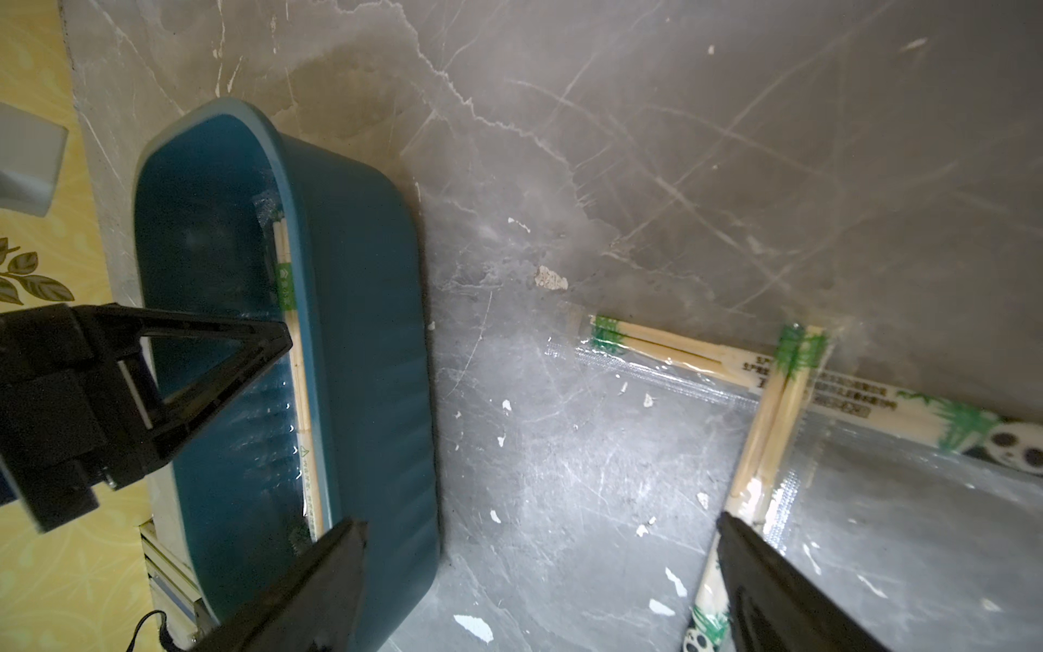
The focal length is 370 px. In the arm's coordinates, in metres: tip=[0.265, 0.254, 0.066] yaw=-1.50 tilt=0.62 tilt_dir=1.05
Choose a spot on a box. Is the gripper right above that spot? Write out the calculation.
Box: at (362, 338)
Where the gripper would land: (606, 445)
Error right in the image ≈ -0.084 m
Error up in the image ≈ 0.040 m
Image right, in the arm's axes = (cos(yaw), sin(yaw)) = (cos(-1.50), sin(-1.50)) = (0.071, -0.997)
Image up, in the arm's axes = (-sin(yaw), cos(yaw)) = (0.997, 0.071)
Move = error right × image right + error up × image up = -0.084 × (0.071, -0.997) + 0.040 × (0.997, 0.071) = (0.034, 0.087) m
Target = tip + move = (0.265, 0.254) + (0.034, 0.087) = (0.299, 0.341) m
Distance to move = √(0.034² + 0.087²) = 0.093 m
Lined up (within 0.02 m)? 0.093 ≥ 0.02, so no
